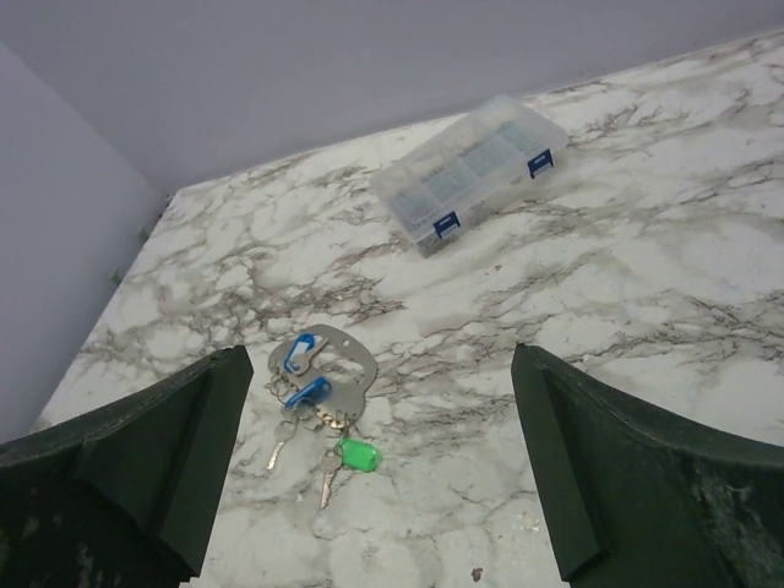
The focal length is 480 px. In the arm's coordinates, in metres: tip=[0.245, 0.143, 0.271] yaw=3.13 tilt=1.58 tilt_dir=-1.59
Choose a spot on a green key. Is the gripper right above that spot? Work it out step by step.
Green key: at (360, 456)
Going straight down, the gripper lands at: (545, 547)
Offset right in the picture ≈ -0.141 m
Offset up in the picture ≈ 0.086 m
Picture right, in the arm's axes = (cos(yaw), sin(yaw)) = (cos(3.13), sin(3.13)) = (-1.000, 0.012)
Picture up, in the arm's axes = (-sin(yaw), cos(yaw)) = (-0.012, -1.000)
Move = offset right × picture right + offset up × picture up = -0.141 × (-1.000, 0.012) + 0.086 × (-0.012, -1.000) = (0.140, -0.088) m
New position = tip + move = (0.245, 0.143) + (0.140, -0.088) = (0.385, 0.055) m
Length of the move = √(0.140² + (-0.088)²) = 0.165 m
Lined up (within 0.02 m)? 0.165 ≥ 0.02, so no
